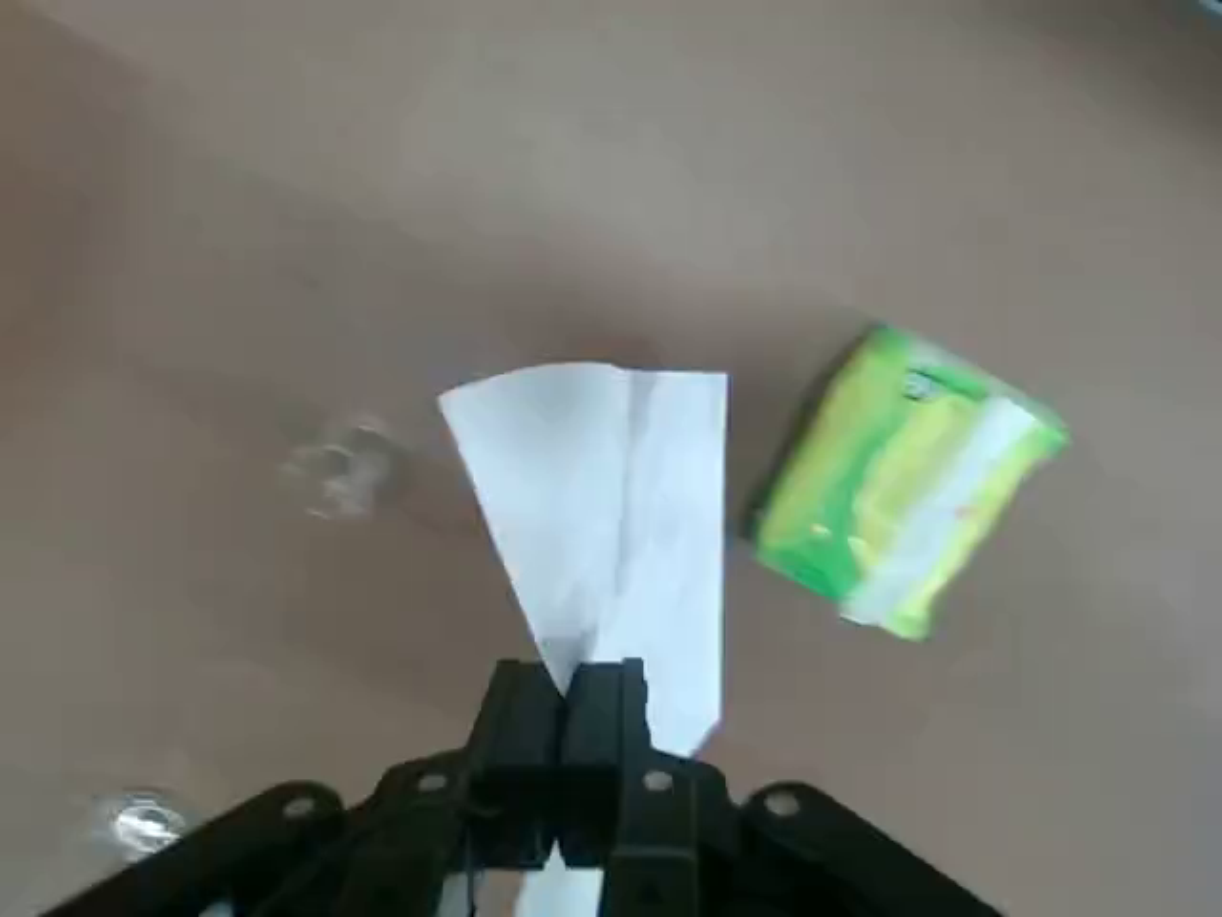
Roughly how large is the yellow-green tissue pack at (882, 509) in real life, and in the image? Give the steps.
Physical span ≈ 12.6 cm
Endpoints: (825, 595), (977, 370)
Apparent span = sqrt((977 - 825)^2 + (595 - 370)^2) = 272 px
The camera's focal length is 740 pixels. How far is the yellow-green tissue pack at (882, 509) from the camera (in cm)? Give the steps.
Depth = focal length * physical span / apparent span = 740 * 12.6 / 272 = 34.3 cm
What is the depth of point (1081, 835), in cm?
47.2
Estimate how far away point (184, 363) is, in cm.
39.5
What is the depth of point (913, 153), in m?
0.358
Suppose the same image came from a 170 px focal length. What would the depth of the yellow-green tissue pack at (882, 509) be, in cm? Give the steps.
Depth = focal length * physical span / apparent span = 170 * 12.6 / 272 = 7.9 cm
